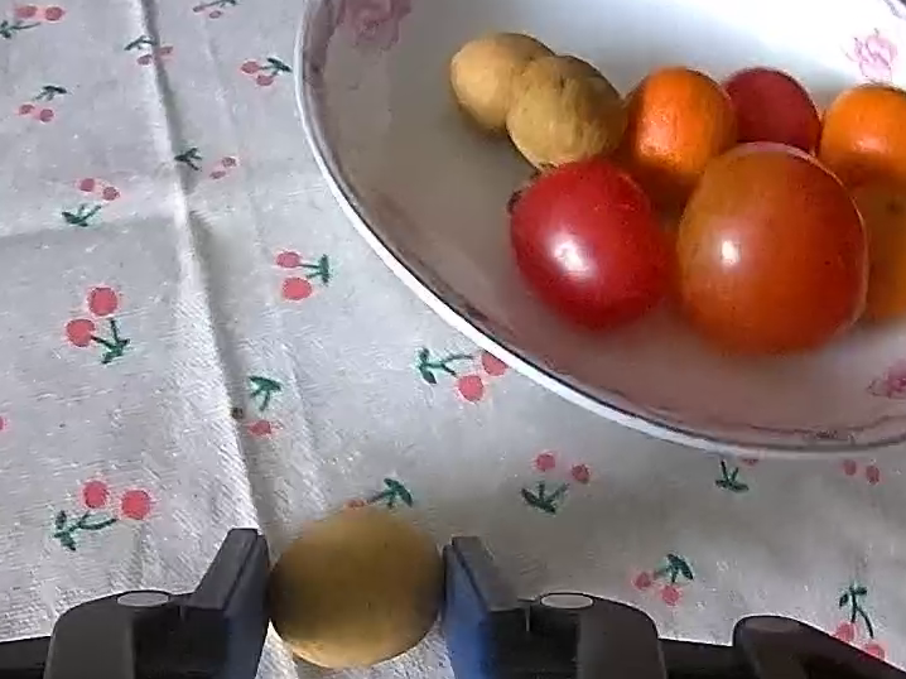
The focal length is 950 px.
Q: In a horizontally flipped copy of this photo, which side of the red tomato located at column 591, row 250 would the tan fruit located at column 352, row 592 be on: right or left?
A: Right
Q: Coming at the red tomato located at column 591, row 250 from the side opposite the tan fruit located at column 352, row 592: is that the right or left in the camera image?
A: Right
